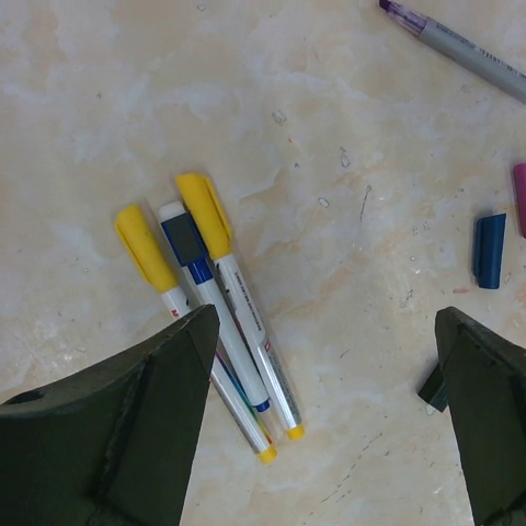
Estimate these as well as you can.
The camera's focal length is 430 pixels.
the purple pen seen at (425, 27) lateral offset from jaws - Right by 48 mm.
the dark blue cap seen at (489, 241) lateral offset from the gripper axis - Right by 87 mm.
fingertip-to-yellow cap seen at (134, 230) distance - 104 mm.
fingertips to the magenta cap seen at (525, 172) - 153 mm.
